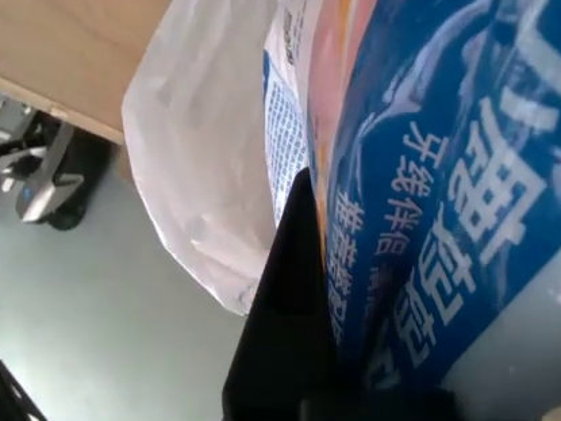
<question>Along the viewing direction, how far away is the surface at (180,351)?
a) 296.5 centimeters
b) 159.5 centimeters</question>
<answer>b</answer>
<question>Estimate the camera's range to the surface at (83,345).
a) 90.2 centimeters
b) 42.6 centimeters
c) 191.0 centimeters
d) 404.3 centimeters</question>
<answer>c</answer>
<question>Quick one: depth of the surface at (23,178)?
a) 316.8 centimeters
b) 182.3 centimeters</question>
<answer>b</answer>
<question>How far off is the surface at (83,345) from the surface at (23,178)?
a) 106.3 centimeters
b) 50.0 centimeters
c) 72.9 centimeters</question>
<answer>c</answer>
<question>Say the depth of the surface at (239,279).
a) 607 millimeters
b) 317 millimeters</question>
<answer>b</answer>
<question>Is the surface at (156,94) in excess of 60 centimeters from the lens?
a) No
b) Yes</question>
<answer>a</answer>
